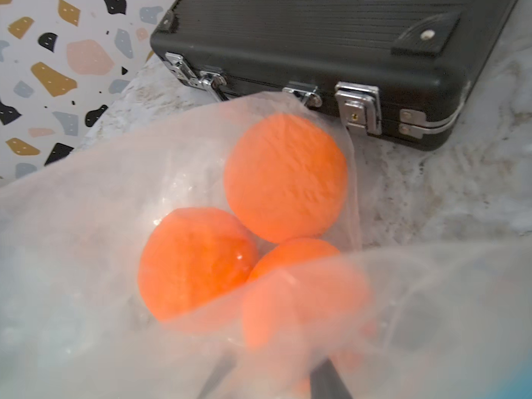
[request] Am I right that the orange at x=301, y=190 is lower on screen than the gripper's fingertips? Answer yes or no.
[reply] no
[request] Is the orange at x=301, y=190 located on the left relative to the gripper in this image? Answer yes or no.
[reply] no
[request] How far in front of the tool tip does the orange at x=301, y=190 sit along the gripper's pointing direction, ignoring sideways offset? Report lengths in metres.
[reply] roughly 0.076 metres
